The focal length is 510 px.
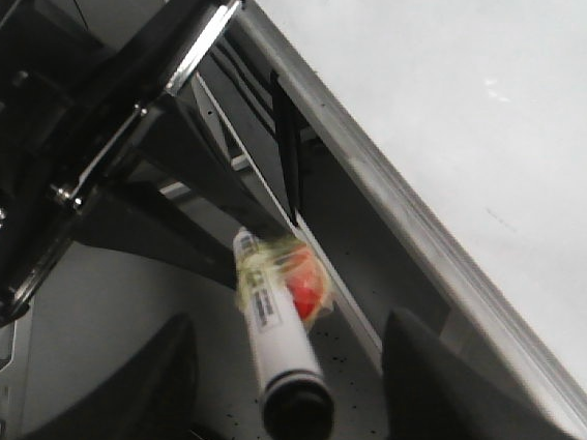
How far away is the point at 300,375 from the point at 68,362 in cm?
125.1

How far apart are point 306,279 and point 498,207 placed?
0.404 feet

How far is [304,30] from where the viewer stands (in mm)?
335

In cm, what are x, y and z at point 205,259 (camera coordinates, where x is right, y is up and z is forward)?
(-3.2, -1.4, 18.2)

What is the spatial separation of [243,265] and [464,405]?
98 mm

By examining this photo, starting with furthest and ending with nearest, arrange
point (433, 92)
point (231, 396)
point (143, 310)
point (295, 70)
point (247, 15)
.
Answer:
point (143, 310), point (231, 396), point (247, 15), point (295, 70), point (433, 92)

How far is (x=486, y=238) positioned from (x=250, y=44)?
0.238 metres

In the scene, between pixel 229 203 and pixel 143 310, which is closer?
pixel 229 203

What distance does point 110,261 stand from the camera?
133.7cm

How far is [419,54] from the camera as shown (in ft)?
0.883

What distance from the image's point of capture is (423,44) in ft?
0.877

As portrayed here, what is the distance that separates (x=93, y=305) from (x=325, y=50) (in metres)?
1.130

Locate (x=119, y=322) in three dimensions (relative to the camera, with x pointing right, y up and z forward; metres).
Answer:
(-0.422, -0.248, 1.242)

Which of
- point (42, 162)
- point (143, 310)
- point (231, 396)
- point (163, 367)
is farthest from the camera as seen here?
point (143, 310)

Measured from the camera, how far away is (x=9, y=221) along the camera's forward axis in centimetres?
18.3

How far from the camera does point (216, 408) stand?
109.4cm

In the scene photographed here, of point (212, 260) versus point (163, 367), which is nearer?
point (163, 367)

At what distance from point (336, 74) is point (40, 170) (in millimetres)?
193

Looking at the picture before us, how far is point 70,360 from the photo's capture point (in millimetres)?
1201

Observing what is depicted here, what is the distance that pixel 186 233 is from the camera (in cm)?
18.6

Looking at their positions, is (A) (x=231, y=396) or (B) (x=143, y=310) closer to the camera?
(A) (x=231, y=396)

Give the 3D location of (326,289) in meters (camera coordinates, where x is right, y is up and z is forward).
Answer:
(0.010, -0.021, 0.157)

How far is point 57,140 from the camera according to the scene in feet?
0.554
